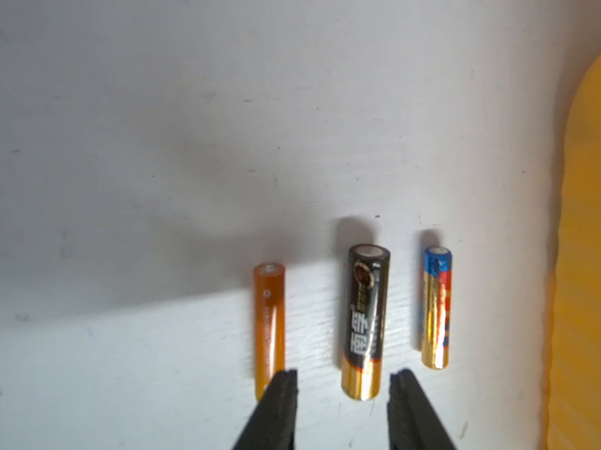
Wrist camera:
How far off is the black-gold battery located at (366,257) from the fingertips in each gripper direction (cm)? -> Right by 0.6 centimeters, up by 1.7 centimeters, forward by 3.0 centimeters.
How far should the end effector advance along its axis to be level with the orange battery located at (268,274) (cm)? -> ~2.4 centimeters.
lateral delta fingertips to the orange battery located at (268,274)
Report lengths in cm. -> Left by 2.4 centimeters.
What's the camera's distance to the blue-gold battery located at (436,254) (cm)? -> ~12.6 centimeters.
